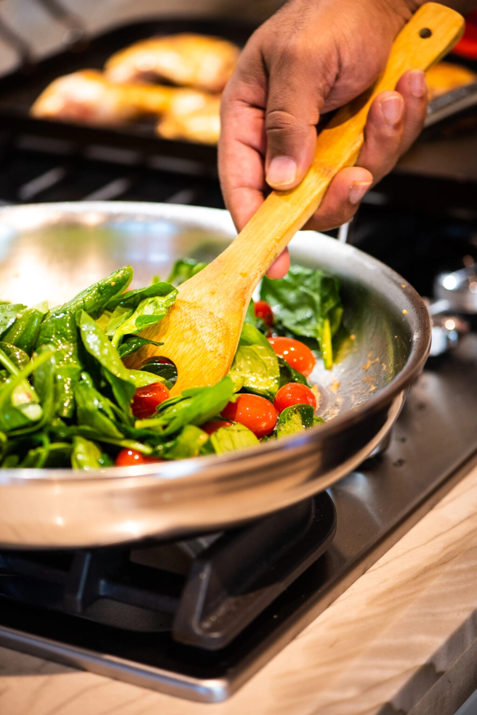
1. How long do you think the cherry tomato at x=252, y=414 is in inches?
1.1 inches
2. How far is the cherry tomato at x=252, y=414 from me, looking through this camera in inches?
24.6 inches
